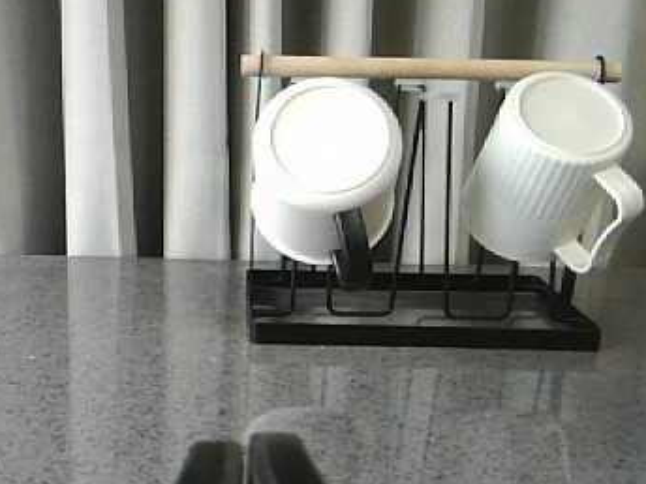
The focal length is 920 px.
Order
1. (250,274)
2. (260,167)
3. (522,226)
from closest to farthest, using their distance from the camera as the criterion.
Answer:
1. (260,167)
2. (522,226)
3. (250,274)

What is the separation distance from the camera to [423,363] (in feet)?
1.855

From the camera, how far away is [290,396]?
505 mm

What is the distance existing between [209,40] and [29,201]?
0.209 metres

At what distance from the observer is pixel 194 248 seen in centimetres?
77.9

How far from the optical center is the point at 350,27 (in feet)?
2.405

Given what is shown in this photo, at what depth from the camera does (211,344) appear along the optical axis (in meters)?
0.579

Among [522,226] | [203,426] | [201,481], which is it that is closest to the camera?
[201,481]

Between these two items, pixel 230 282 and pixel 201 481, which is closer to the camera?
pixel 201 481

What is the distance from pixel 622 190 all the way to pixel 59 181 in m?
0.474

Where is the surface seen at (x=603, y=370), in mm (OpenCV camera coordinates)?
(170, 78, 573)

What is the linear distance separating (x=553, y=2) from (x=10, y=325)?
0.495m

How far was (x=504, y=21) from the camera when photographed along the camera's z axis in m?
0.791

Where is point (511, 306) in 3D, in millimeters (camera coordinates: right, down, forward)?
(130, 45, 644)

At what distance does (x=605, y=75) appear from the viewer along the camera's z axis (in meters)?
0.613

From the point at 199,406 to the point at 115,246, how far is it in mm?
315

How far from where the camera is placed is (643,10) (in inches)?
31.08

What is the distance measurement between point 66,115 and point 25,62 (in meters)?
0.058

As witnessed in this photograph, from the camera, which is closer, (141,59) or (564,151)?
(564,151)

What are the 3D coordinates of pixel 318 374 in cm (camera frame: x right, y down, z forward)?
(-0.3, 7.8, 54.0)

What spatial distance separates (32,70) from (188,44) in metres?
0.139

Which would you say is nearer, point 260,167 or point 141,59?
point 260,167

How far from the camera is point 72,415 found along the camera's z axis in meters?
0.466
